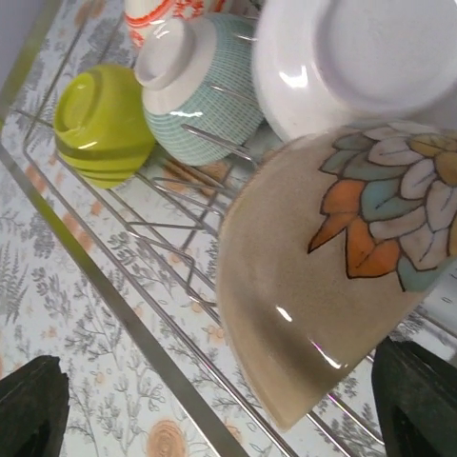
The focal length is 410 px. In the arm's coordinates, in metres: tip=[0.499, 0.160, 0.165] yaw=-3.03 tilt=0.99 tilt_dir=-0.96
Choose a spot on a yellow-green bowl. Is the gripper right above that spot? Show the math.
Yellow-green bowl: at (105, 140)
Where the gripper would land: (397, 387)
Offset right in the image ≈ -0.174 m
Offset up in the image ≈ 0.183 m
Image right, in the arm's axes = (cos(yaw), sin(yaw)) = (cos(-3.03), sin(-3.03)) = (-0.994, -0.111)
Image up, in the arm's axes = (-sin(yaw), cos(yaw)) = (0.111, -0.994)
Move = offset right × image right + offset up × image up = -0.174 × (-0.994, -0.111) + 0.183 × (0.111, -0.994) = (0.193, -0.163) m
New position = tip + move = (0.499, 0.160) + (0.193, -0.163) = (0.692, -0.003) m
Length of the move = √(0.193² + (-0.163)²) = 0.253 m
Lined up (within 0.02 m)? 0.253 ≥ 0.02, so no
